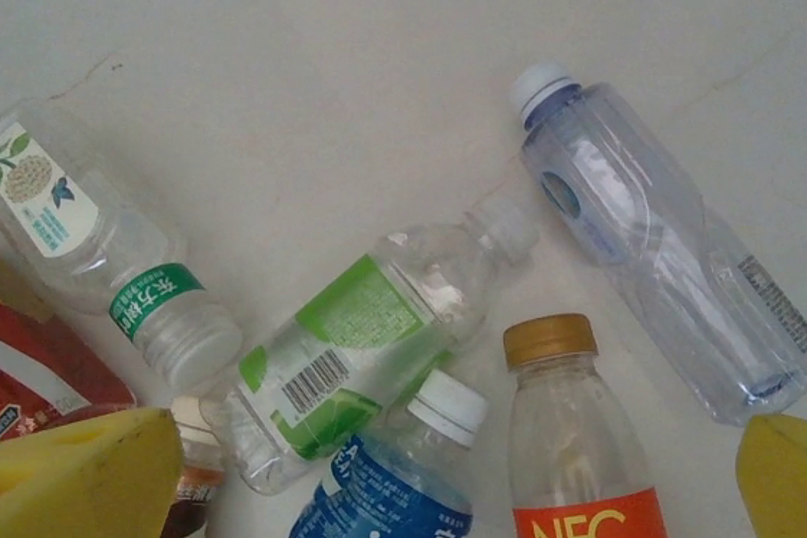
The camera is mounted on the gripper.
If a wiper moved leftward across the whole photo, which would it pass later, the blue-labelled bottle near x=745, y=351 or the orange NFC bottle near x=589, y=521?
The orange NFC bottle.
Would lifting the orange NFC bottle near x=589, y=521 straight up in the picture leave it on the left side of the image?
No.
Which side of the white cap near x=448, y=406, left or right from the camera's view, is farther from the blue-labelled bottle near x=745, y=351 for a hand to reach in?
Left.
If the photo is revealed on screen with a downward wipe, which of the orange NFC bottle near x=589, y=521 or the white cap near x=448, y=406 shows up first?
The white cap.
